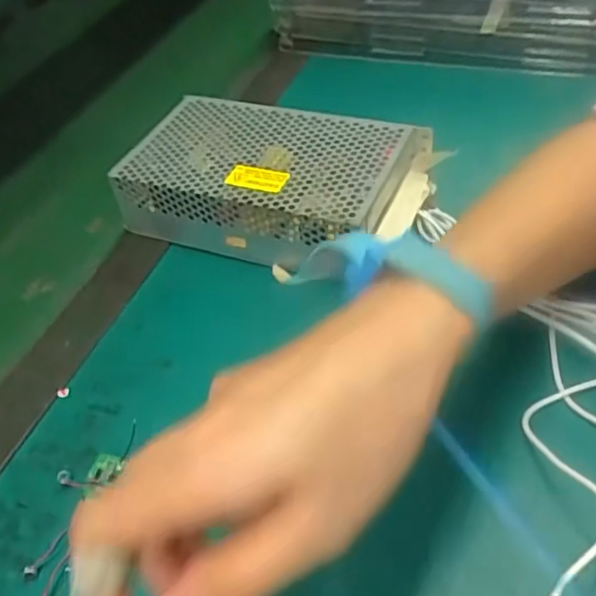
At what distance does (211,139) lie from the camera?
42.6cm

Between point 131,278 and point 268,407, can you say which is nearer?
point 268,407

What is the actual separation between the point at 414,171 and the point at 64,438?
0.282 meters

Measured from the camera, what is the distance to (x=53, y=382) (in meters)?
0.358

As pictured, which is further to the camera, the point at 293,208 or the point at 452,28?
the point at 452,28

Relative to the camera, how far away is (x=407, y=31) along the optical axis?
0.555 metres

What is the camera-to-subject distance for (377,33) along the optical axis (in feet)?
1.869

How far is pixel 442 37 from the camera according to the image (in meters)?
0.544

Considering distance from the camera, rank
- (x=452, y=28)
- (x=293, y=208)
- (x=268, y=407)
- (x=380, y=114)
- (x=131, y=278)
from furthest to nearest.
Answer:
(x=380, y=114) > (x=452, y=28) > (x=131, y=278) > (x=293, y=208) > (x=268, y=407)

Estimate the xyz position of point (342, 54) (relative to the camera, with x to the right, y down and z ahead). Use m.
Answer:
(0.044, -0.236, 0.593)

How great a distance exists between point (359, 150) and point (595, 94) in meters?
0.259

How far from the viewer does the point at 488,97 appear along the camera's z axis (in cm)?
55.2

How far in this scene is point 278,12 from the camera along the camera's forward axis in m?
0.588

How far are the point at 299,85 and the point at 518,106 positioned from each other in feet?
0.692

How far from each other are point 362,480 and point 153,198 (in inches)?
11.20

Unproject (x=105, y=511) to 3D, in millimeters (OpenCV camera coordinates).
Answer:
(-59, 65, 186)

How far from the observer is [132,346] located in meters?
0.371

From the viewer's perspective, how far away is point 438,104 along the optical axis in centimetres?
56.8

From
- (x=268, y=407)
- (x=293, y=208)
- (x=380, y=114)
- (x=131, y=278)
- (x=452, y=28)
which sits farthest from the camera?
(x=380, y=114)

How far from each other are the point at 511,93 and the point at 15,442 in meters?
0.482

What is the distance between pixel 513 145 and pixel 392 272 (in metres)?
0.416

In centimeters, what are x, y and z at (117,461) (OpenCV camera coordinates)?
(-9.2, 8.4, 31.2)

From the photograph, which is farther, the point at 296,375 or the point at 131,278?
the point at 131,278
